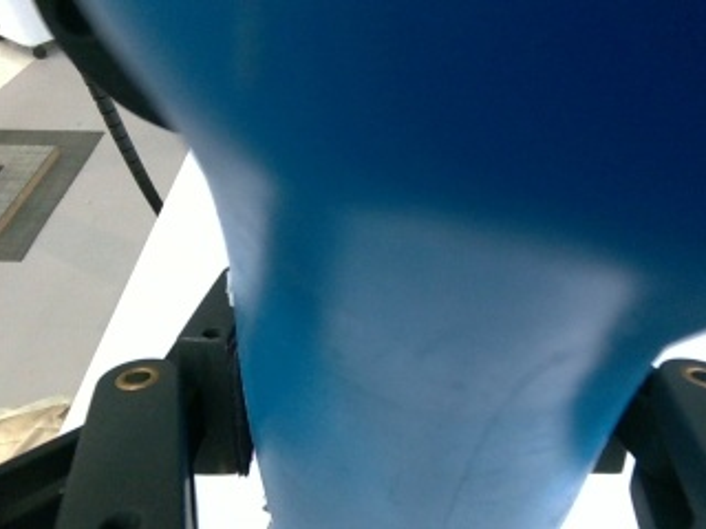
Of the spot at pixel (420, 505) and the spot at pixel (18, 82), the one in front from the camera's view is the spot at pixel (420, 505).
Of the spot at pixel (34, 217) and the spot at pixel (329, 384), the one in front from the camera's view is the spot at pixel (329, 384).
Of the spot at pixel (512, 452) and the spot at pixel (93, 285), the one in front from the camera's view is the spot at pixel (512, 452).
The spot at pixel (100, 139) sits 1.87m from the camera.
